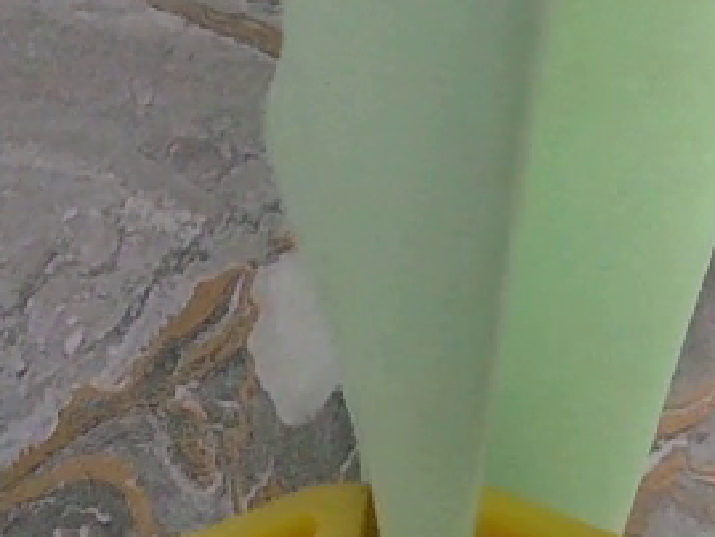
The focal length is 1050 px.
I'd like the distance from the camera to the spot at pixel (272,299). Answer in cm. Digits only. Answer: 12.4
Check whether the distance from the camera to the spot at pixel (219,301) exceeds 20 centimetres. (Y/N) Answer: N.
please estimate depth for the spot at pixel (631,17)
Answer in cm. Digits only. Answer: 12.1
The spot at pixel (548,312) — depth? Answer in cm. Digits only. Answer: 11.6
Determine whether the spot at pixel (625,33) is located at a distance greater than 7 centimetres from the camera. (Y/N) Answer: Y.
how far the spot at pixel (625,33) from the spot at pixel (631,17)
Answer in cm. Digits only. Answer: 0.2
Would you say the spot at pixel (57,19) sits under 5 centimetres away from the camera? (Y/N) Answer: N.
